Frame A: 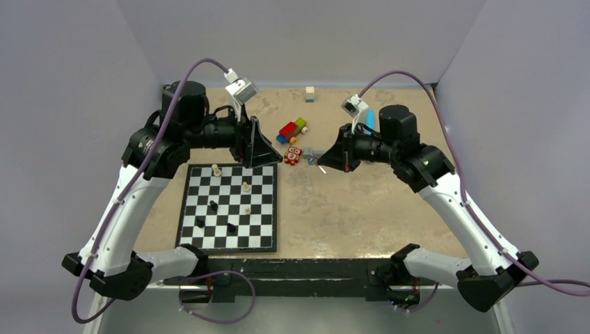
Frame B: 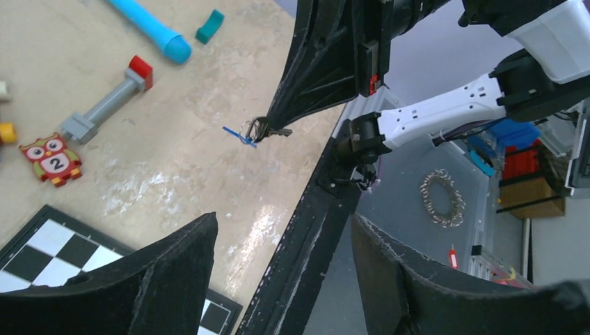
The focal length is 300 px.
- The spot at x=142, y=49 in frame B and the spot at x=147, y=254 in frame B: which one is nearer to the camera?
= spot at x=147, y=254 in frame B
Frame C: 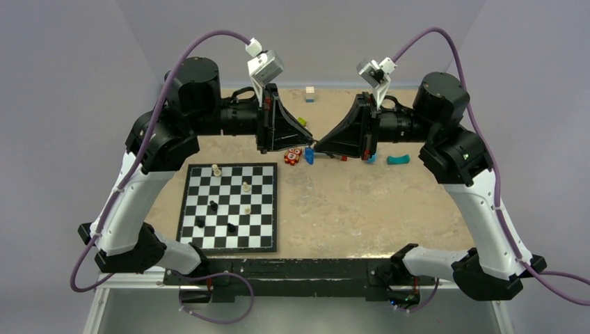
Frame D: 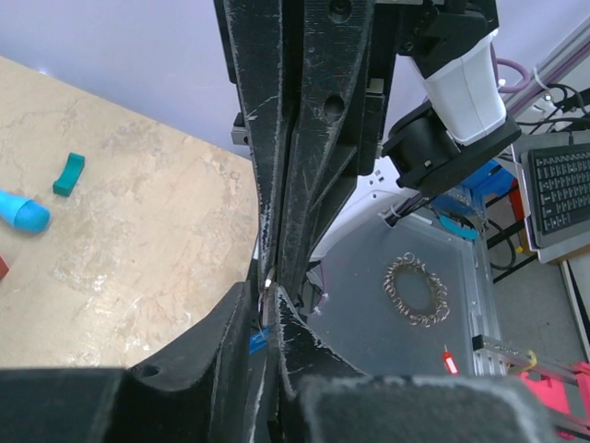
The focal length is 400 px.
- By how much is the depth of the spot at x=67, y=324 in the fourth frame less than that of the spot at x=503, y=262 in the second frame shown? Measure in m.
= 0.28
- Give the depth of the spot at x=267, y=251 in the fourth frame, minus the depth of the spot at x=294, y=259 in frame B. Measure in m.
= -0.41
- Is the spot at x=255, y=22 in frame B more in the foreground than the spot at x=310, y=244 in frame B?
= no
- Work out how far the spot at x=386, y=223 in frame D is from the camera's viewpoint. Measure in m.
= 0.94
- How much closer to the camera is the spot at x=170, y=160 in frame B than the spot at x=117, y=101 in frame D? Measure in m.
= 0.32
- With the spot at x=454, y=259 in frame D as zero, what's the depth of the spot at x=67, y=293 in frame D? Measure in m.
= -0.40
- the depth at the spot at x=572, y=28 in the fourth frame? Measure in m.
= 0.59
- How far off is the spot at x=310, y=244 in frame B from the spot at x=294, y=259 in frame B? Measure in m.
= 0.04
